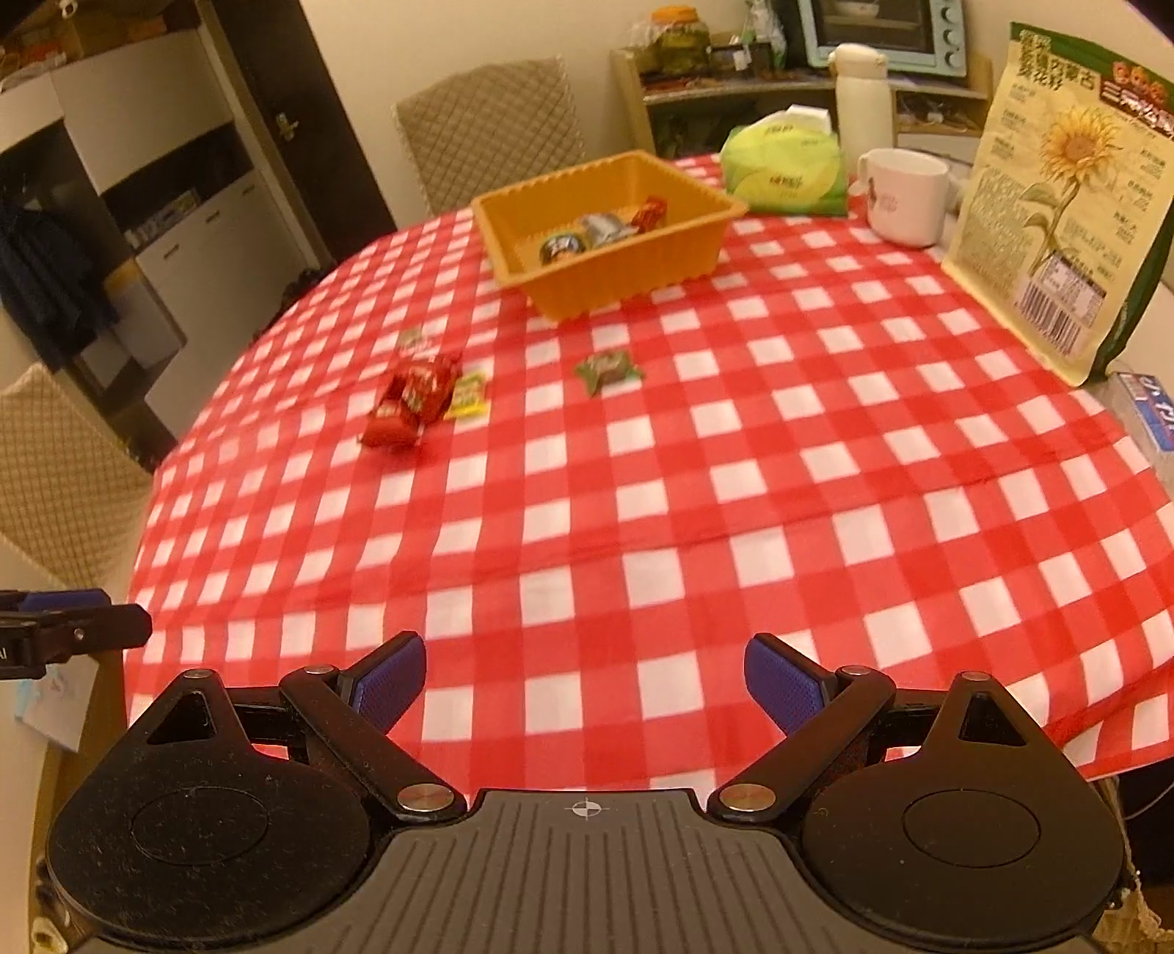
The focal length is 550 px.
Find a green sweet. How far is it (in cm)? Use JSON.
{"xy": [608, 368], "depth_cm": 37.6}
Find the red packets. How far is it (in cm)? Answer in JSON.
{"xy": [412, 400], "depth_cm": 39.1}
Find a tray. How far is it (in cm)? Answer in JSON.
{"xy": [624, 282], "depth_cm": 43.3}
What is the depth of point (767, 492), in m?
0.289
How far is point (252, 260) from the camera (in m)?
2.345
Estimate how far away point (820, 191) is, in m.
0.462
